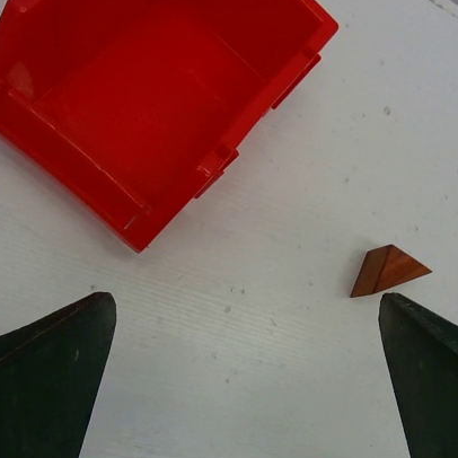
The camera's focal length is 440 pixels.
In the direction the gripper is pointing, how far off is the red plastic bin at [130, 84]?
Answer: The red plastic bin at [130, 84] is 0.195 metres ahead.
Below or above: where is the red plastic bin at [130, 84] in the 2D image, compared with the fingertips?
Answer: The red plastic bin at [130, 84] appears above the fingertips in the 2D image.
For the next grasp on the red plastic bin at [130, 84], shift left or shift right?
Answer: Left!
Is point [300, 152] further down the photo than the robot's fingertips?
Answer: No.
